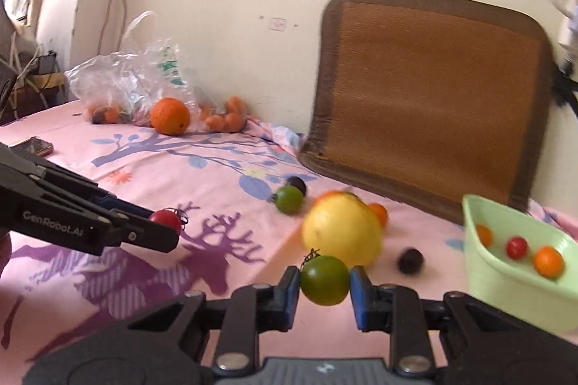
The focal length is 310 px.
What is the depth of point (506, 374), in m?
0.046
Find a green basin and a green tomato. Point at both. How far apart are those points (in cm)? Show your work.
Green basin: at (536, 294), depth ≈ 19.5 cm
Green tomato: at (324, 279), depth ≈ 13.6 cm
Difference in the image plane ≈ 17.3 cm
Depth difference = 19.5 - 13.6 = 5.9 cm
Total distance = sqrt(difference in the image plane^2 + depth difference^2) = sqrt(17.3^2 + 5.9^2) = 18.3 cm
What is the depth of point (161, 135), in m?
0.442
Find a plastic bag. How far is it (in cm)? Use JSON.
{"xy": [136, 71], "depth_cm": 47.7}
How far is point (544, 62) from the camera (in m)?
0.341
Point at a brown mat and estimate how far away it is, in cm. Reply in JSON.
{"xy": [430, 101], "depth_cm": 43.5}
